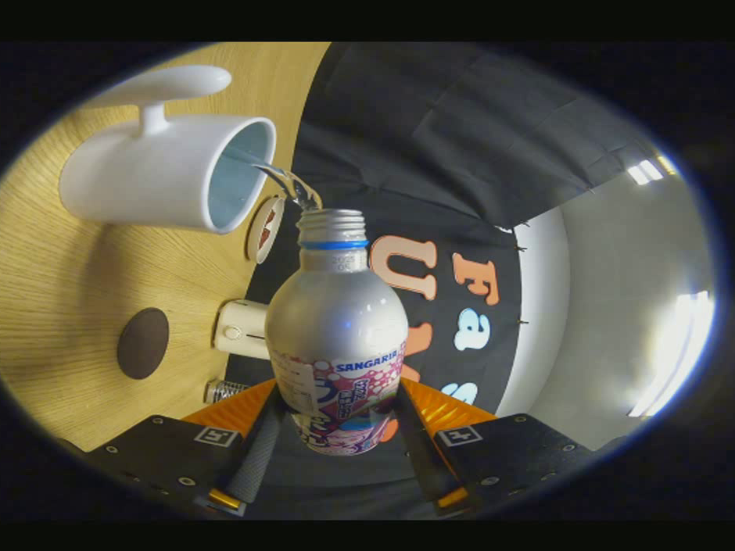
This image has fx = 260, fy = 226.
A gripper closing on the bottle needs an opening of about 59 mm.
